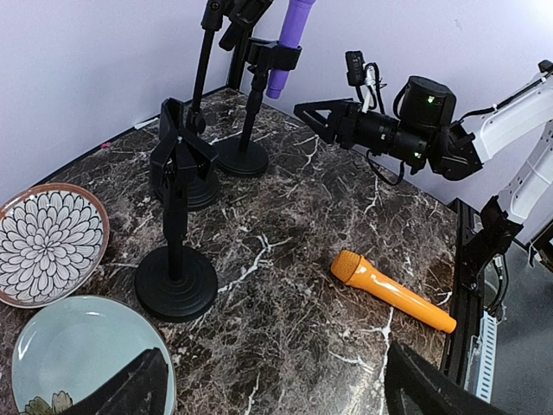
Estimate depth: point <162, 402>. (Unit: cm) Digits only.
8.4
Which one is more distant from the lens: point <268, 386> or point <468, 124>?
point <468, 124>
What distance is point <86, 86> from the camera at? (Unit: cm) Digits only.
42.5
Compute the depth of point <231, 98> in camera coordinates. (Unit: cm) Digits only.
74.8
